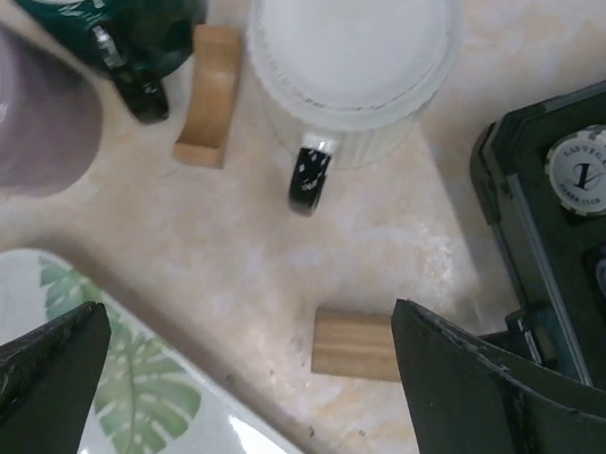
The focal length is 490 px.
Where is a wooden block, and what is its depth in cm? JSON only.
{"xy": [353, 348], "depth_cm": 25.6}
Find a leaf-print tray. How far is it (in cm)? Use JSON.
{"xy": [179, 453], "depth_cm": 29.4}
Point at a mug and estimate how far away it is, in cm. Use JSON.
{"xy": [122, 13], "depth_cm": 22.4}
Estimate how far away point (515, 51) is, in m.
0.275
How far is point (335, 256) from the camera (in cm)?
28.8
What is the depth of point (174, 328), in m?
0.299
